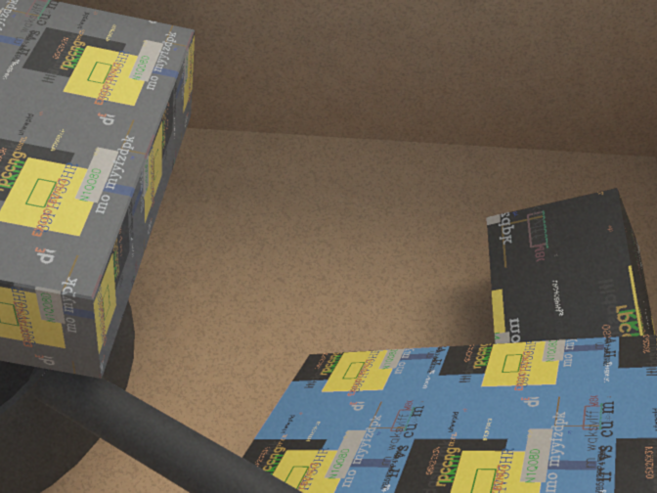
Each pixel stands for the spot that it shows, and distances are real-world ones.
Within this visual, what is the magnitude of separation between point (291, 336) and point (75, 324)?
0.657ft

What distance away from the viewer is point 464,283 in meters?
0.489

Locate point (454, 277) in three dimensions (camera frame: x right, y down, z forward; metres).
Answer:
(0.081, 0.020, 0.491)

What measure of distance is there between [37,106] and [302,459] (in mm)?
187

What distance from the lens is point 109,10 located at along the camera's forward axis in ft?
1.467

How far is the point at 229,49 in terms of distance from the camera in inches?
18.55

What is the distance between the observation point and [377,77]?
0.488m

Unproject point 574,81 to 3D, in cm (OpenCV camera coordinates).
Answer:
(15.5, -10.4, 48.3)

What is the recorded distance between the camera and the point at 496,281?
1.383 ft

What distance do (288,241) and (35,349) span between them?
22.4cm

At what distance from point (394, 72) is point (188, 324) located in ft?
0.667

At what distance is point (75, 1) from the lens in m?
0.442

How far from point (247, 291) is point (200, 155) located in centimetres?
11.2

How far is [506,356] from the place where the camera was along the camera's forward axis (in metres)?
0.351

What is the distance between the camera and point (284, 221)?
506 mm

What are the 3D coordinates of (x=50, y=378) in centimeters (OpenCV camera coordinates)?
(-11.9, 5.6, 32.7)

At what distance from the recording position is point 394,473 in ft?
0.976
